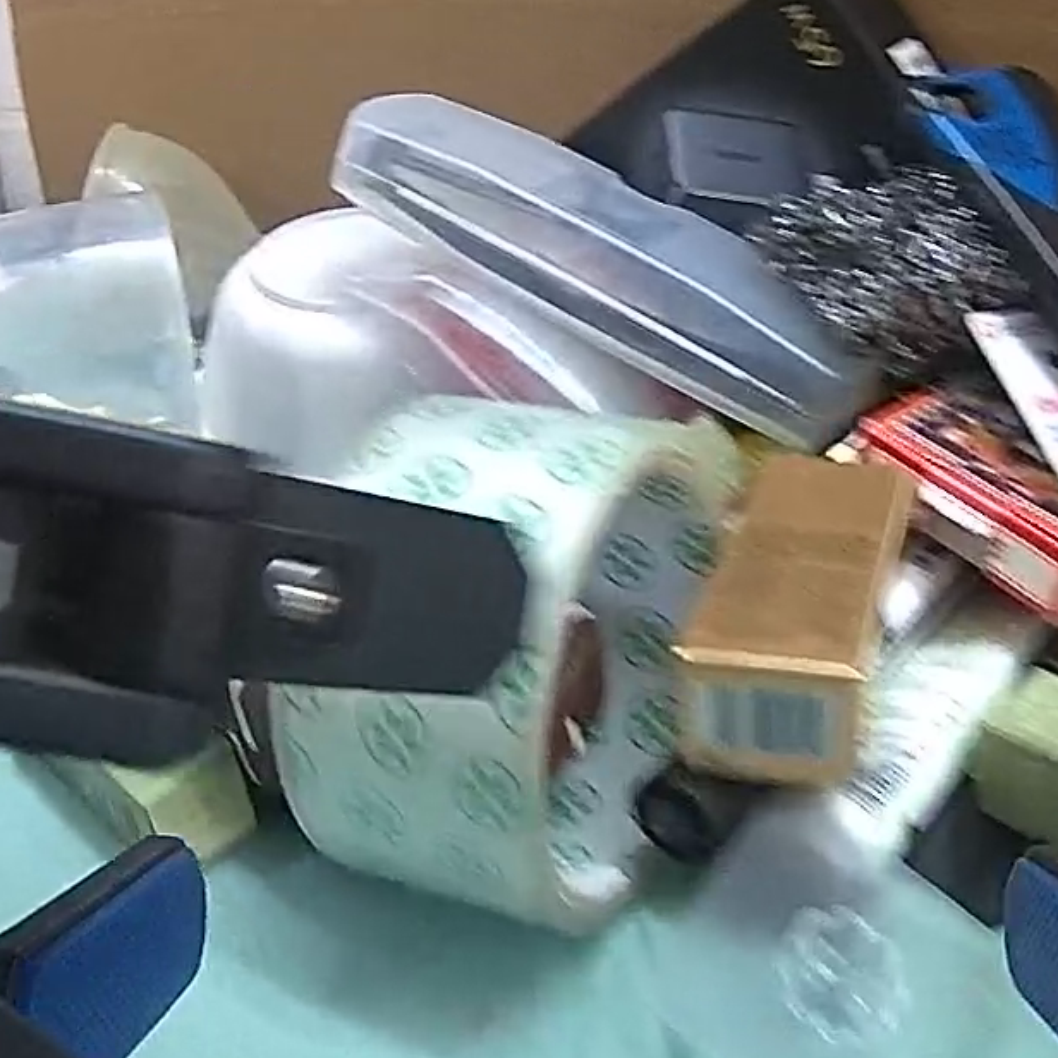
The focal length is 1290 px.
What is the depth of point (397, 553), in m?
0.135
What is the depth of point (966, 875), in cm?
23.1
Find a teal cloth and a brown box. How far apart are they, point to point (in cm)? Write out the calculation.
Teal cloth: at (366, 1039), depth ≈ 20.5 cm
Brown box: at (777, 651), depth ≈ 20.9 cm
Gap across the image ≈ 9.5 cm
Depth gap = 20.9 − 20.5 = 0.4 cm
Straight-line distance = √(gap across the image² + depth gap²) = √(9.5² + 0.4²) = 9.5 cm
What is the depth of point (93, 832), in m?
0.248
